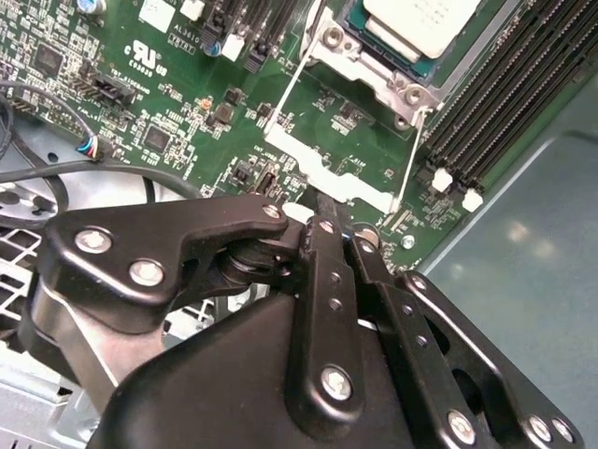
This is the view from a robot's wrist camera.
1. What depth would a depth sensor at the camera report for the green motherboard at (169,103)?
18.4 centimeters from the camera.
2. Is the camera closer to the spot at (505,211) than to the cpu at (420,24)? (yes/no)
no
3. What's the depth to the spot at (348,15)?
I'd say 16.1 centimeters.
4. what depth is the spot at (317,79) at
It's roughly 17.9 centimeters from the lens.
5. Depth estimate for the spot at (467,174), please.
I'd estimate 19.7 centimeters.
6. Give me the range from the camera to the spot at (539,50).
About 17.0 centimeters.
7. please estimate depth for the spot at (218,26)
The camera is 15.5 centimeters from the spot at (218,26).
